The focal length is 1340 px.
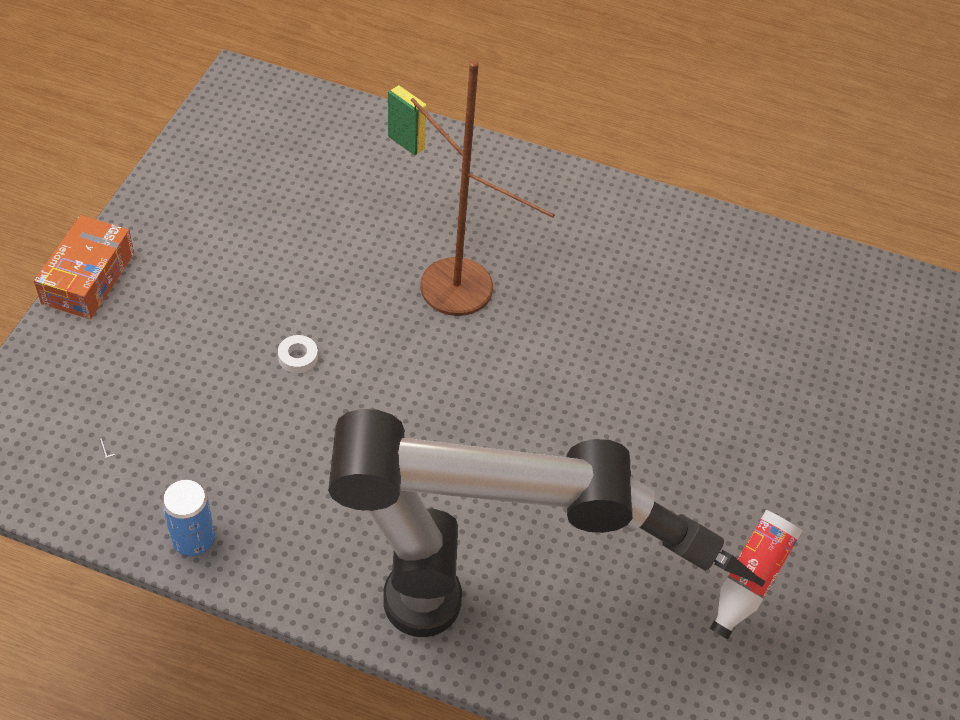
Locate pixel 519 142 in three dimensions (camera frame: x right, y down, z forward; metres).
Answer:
(0.077, -0.422, 2.600)

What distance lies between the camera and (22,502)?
2063mm

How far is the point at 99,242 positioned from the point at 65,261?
0.220 feet

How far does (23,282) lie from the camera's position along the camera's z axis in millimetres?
3518

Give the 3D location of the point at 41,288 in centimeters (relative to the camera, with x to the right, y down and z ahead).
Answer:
(-73.7, -12.0, 225.2)

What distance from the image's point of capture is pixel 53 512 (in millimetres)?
2056

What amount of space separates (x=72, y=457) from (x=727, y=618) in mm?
1039

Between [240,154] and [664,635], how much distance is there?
1.206m

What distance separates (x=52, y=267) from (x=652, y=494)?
1101 millimetres

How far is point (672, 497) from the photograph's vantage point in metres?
2.143

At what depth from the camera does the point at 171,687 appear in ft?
9.473

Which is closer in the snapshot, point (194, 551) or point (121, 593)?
point (194, 551)

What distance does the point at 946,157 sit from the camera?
4.024 metres

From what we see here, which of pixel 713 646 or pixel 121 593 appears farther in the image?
pixel 121 593

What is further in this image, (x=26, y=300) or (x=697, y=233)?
(x=26, y=300)

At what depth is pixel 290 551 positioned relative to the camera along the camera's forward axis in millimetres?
2042

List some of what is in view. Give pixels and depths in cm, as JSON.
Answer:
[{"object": "box", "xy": [84, 267], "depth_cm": 226.5}, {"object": "can", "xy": [188, 517], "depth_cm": 193.2}]

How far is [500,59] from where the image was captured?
13.643 ft
